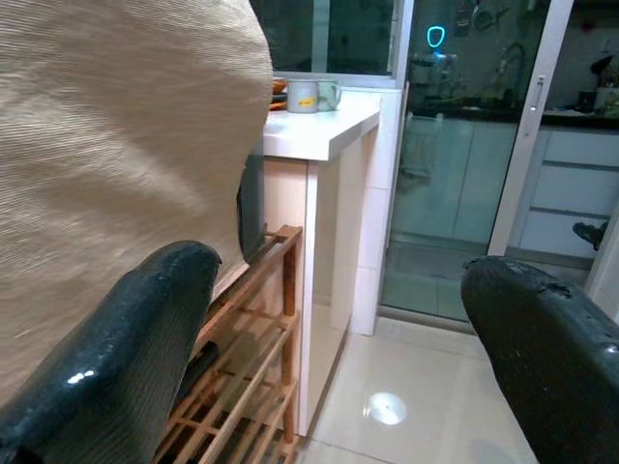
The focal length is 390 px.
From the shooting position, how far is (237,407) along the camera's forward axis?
562mm

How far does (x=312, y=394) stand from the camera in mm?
885

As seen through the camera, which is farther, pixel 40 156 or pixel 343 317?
pixel 343 317

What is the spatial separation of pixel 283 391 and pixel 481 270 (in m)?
0.771

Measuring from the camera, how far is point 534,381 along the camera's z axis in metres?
0.075

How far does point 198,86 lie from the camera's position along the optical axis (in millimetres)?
320

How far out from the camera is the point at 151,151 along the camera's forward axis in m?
0.303

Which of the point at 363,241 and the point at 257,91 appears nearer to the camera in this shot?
the point at 257,91

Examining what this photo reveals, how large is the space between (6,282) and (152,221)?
4.43 inches

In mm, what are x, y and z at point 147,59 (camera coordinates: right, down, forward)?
(-113, -118, 272)

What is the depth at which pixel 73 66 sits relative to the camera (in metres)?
0.233

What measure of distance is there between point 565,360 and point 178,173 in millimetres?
322

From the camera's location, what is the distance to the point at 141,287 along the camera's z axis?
0.228ft

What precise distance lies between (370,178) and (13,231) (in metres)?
0.876

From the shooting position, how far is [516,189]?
1071mm

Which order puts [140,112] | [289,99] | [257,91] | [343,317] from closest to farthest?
[140,112]
[257,91]
[289,99]
[343,317]

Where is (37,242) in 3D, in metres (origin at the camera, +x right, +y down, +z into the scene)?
(-0.164, 0.009, 0.235)

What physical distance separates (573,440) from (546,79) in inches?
45.05

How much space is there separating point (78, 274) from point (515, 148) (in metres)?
1.082

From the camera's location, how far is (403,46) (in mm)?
960

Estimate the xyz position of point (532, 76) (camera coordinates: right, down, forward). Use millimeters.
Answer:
(569, -382, 983)

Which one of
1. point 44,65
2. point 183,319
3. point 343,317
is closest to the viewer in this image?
point 183,319

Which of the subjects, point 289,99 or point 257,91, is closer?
point 257,91
